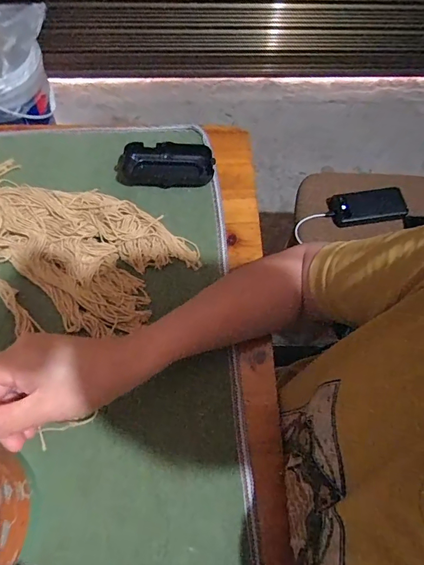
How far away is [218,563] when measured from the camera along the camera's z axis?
13.01 inches

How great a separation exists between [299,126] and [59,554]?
1.52 m

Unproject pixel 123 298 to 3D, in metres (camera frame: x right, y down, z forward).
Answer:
(-0.097, 0.018, 0.415)

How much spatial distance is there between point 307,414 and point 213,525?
0.14 m

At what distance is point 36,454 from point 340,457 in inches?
10.72

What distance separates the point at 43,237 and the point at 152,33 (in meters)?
1.34

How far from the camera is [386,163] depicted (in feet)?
4.78

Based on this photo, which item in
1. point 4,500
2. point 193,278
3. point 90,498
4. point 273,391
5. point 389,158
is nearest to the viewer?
point 4,500

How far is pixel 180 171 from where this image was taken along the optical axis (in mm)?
493

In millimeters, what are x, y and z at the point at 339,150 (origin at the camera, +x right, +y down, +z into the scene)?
(490, -508, 1467)

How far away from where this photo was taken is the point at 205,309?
34.2 cm

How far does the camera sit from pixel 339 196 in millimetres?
837

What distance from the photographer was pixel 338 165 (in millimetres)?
1443

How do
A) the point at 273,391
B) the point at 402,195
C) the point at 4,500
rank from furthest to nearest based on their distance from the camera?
the point at 402,195
the point at 273,391
the point at 4,500

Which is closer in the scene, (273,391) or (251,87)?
(273,391)

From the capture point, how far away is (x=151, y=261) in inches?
17.10

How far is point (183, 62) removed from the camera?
5.002 ft

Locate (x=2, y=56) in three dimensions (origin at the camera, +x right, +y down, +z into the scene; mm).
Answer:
(-551, -596, 1006)

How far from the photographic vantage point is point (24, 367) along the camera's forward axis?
0.832 feet

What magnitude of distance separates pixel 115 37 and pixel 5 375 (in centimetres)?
155.4

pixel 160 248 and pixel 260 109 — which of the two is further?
pixel 260 109

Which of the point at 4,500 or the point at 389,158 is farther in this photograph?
the point at 389,158

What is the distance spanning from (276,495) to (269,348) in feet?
0.46
